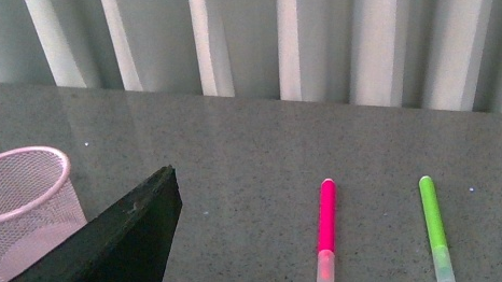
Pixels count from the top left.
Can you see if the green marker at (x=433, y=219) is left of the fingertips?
nope
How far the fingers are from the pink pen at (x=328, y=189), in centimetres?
Estimated at 37.9 centimetres.
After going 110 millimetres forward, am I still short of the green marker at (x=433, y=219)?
yep
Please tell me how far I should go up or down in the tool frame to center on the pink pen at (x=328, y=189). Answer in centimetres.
In gripper coordinates, the vertical correction needed to align with the pink pen at (x=328, y=189) is 26.4 centimetres down.
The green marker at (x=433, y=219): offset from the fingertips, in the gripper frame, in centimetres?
The gripper should go 11.3 centimetres to the right, 26.3 centimetres down and 23.0 centimetres forward.
